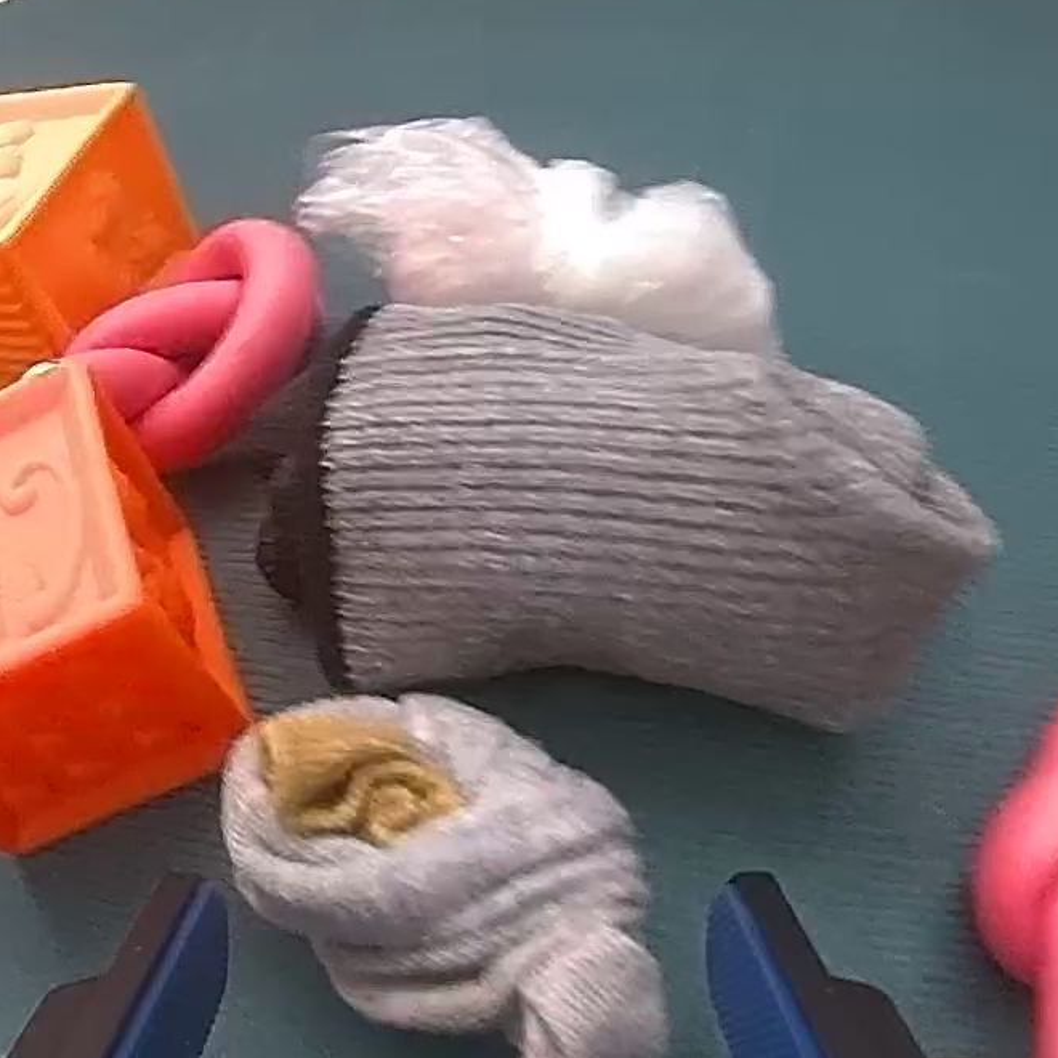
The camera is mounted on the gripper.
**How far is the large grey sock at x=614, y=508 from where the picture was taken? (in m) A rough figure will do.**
0.13 m

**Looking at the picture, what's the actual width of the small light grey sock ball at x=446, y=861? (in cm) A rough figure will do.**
4 cm

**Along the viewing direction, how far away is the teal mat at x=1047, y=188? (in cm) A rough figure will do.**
21 cm

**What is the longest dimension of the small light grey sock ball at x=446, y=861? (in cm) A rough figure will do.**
6 cm

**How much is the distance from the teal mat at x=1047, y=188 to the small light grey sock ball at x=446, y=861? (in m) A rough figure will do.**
0.23 m

